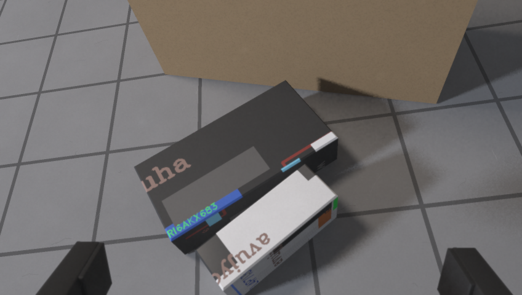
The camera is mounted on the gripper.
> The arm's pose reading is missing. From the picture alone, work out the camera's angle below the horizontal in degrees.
58
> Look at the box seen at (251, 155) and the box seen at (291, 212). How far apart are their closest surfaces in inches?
0.2
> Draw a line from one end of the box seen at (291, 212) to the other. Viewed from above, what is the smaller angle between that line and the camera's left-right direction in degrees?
38
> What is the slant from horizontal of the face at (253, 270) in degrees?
90
